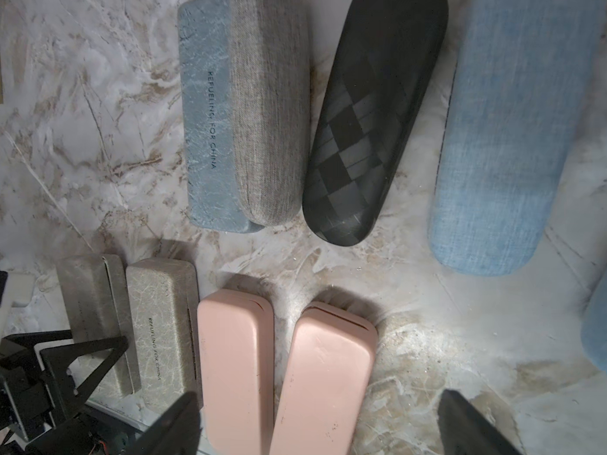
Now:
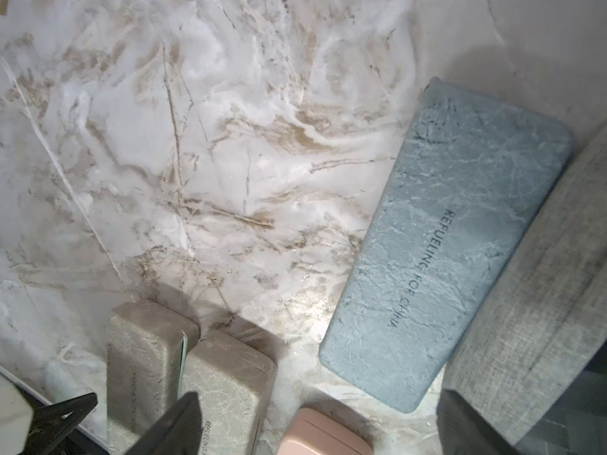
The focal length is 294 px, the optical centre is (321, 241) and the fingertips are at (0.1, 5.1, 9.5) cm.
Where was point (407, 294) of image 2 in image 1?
[212, 140]
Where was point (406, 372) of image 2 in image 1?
[232, 196]
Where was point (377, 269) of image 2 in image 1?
[193, 133]
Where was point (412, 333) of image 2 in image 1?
[224, 165]
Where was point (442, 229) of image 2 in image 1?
[211, 85]
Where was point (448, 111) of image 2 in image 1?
[188, 16]
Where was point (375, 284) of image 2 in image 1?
[196, 144]
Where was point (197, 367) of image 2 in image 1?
[131, 274]
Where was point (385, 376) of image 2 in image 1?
[224, 208]
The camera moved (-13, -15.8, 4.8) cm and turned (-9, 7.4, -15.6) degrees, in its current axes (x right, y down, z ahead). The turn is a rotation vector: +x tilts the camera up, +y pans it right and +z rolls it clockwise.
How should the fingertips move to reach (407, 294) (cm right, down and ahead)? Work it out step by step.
Match in image 1: (212, 140)
Lens distortion: small
Corrected for the turn = (212, 140) rotated by (9, -7.4, 15.6) degrees = (199, 42)
Parallax in y = 42 - 294 = -252 px
Pixels from centre = 42 - 241 = -199 px
Depth = (focal length * move down - pixels from centre * move ahead) / parallax = (294 * (-15.8) - (-199) * 4.8) / (-252) = (-4645.2 - (-955.2)) / (-252) = -3690 / (-252) = 14.6 cm
Right of the camera = (x - centre x) * depth / focal length = (407 - 321) * 14.6 / 294 = 4.3 cm
Down from the camera = (y - centre y) * depth / focal length = (294 - 241) * 14.6 / 294 = 2.6 cm
Offset = (right, down, depth) - fingertips = (4.3, 2.6, 14.6) - (0.1, 5.1, 9.5) = (4.2, -2.5, 5.1) cm
Is that point where the fingertips would close? no
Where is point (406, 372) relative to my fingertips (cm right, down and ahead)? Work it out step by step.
Match in image 1: (232, 196)
Lens distortion: small
Corrected for the turn = (232, 196) rotated by (9, -7.4, 15.6) degrees = (208, 114)
Parallax in y = 114 - 372 = -258 px
Pixels from centre = 114 - 241 = -127 px
Depth = (focal length * move down - pixels from centre * move ahead) / parallax = (294 * (-15.8) - (-127) * 4.8) / (-258) = (-4645.2 - (-609.6)) / (-258) = -4035.6 / (-258) = 15.6 cm
Right of the camera ≈ 4.6 cm
Down from the camera ≈ 6.6 cm
Offset = (right, down, depth) - fingertips = (4.6, 6.6, 15.6) - (0.1, 5.1, 9.5) = (4.5, 1.5, 6.1) cm
Is that point where the fingertips would close? no
